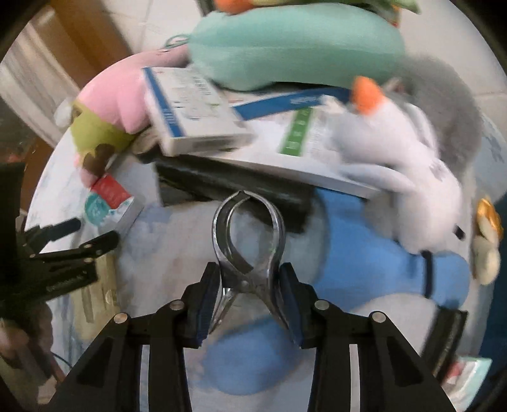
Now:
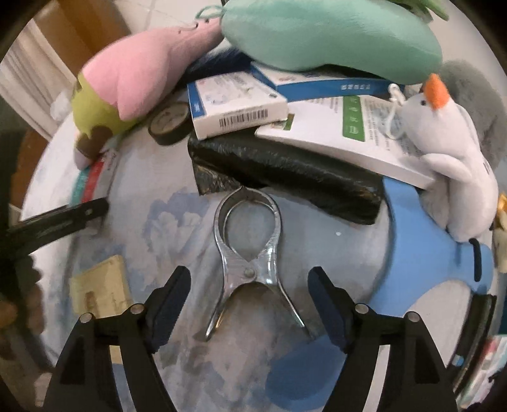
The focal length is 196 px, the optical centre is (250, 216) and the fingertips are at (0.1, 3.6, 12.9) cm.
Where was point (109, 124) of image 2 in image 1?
[112, 142]
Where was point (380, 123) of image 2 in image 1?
[325, 134]
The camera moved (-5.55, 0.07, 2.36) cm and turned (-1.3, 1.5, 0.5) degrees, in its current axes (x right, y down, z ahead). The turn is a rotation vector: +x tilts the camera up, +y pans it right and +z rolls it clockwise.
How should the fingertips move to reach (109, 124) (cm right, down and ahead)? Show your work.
In image 1: (112, 142)
Lens distortion: too large to triangulate
Depth by eye ≈ 15.4 cm
Right of the camera ≈ -15.3 cm
Down from the camera ≈ -10.0 cm
Offset = (right, down, depth) - fingertips = (-15.3, -10.0, 15.4) - (0.1, 3.6, 12.9) = (-15.4, -13.6, 2.5) cm
Would the fingertips close on that exact spot? no
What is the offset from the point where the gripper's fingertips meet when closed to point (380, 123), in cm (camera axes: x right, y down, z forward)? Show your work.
In image 1: (325, 134)
Lens distortion: too large to triangulate
Depth by eye ≈ 12.6 cm
Right of the camera ≈ 11.2 cm
Down from the camera ≈ -8.0 cm
Offset = (right, down, depth) - fingertips = (11.2, -8.0, 12.6) - (0.1, 3.6, 12.9) = (11.1, -11.6, -0.3) cm
Would the fingertips close on that exact spot? no
